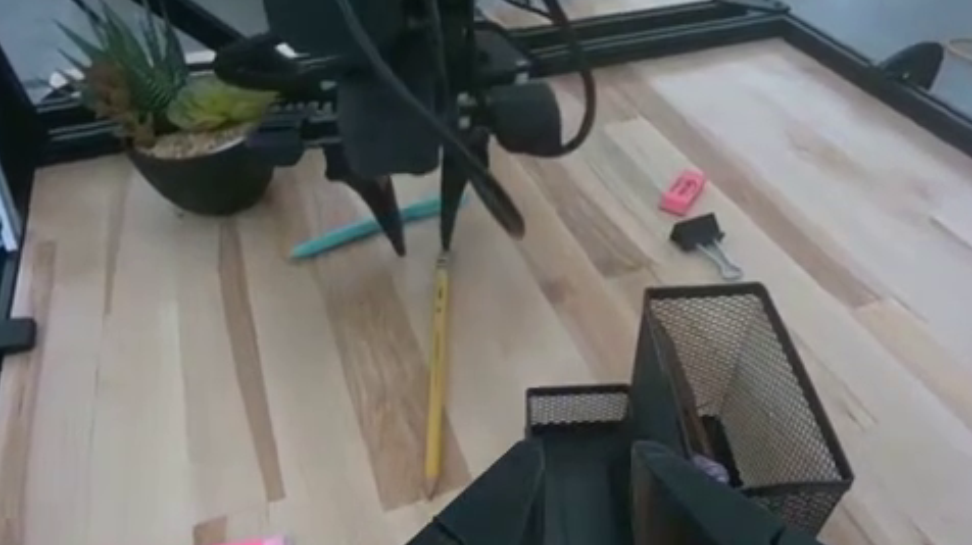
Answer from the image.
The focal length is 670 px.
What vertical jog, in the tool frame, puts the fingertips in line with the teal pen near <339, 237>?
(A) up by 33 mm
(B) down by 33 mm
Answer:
B
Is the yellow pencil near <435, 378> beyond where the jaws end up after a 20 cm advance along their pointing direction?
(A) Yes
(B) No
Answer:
A
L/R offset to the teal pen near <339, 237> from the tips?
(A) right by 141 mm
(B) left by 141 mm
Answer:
B
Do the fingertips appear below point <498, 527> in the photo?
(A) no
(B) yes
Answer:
A
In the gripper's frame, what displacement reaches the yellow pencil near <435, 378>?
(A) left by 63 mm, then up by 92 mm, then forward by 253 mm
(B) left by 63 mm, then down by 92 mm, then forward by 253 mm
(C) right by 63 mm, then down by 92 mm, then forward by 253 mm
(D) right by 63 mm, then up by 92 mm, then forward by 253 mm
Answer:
B
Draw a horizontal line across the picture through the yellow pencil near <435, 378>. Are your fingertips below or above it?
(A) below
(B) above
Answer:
A
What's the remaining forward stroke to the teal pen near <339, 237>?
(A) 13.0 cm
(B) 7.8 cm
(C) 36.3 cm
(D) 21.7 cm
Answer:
C
